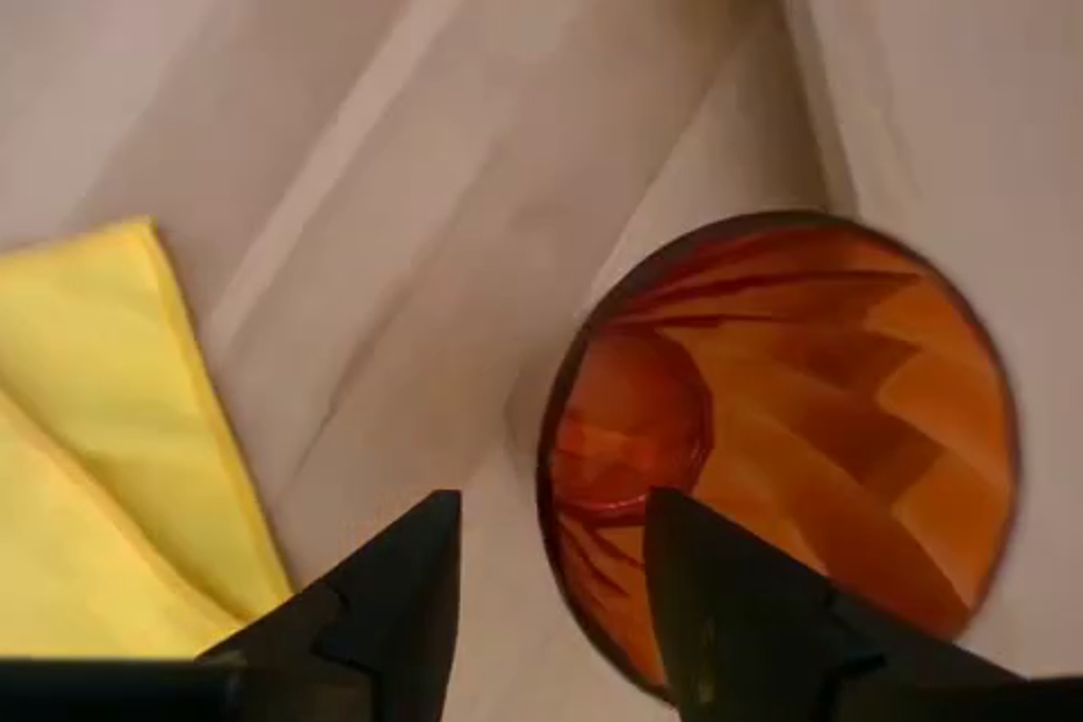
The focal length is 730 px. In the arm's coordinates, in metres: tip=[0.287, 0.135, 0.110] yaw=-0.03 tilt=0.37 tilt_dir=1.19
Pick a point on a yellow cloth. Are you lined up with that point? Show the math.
Yellow cloth: at (10, 432)
Spot straight below the gripper: (473, 453)
Gap right in the picture ≈ -0.131 m
Gap up in the picture ≈ 0.009 m
Picture right, in the arm's axes = (cos(yaw), sin(yaw)) = (cos(-0.03), sin(-0.03)) = (1.000, -0.030)
Picture up, in the arm's axes = (-sin(yaw), cos(yaw)) = (0.030, 1.000)
Move = gap right · picture right + gap up · picture up = -0.131 · (1.000, -0.030) + 0.009 · (0.030, 1.000) = (-0.131, 0.013) m
Goal = tip + move = (0.287, 0.135) + (-0.131, 0.013) = (0.156, 0.148) m
Distance to move = √((-0.131)² + 0.013²) = 0.132 m
Lined up (within 0.02 m)? 0.132 ≥ 0.02, so no
